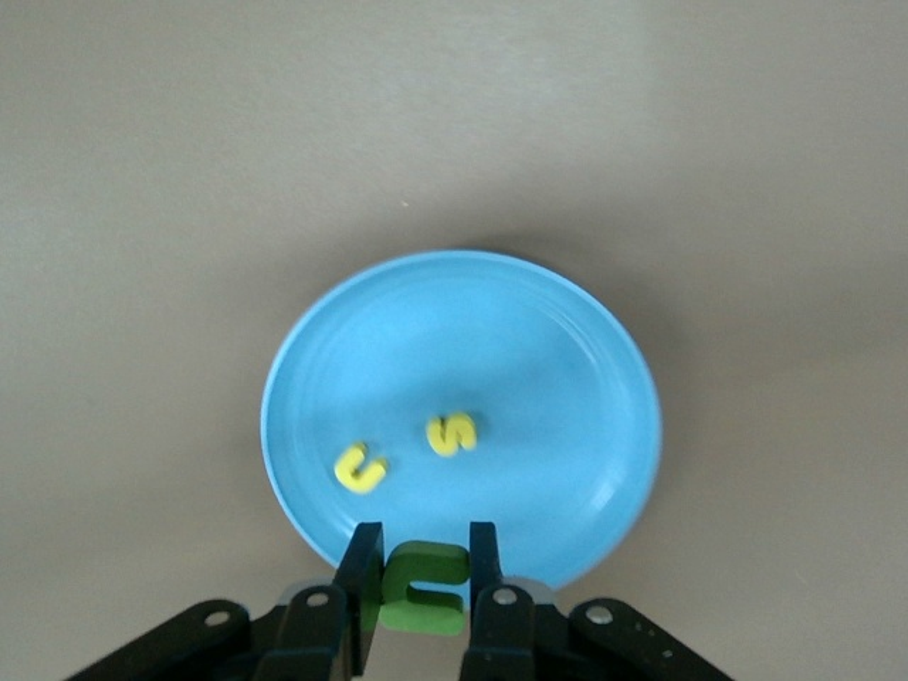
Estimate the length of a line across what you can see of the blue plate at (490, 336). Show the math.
Physical size: about 19.3 cm
Edges: (264, 394), (660, 433)
Size in the image = sqrt((660 - 264)^2 + (433 - 394)^2) = 398 px
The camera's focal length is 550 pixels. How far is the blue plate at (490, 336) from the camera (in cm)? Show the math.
Depth = focal length * physical size / size in the image = 550 * 19.3 / 398 = 26.7 cm
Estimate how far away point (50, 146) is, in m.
0.26
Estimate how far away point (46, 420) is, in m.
0.30
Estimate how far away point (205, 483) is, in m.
0.31
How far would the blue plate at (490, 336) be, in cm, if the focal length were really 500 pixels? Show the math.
Depth = focal length * physical size / size in the image = 500 * 19.3 / 398 = 24.2 cm
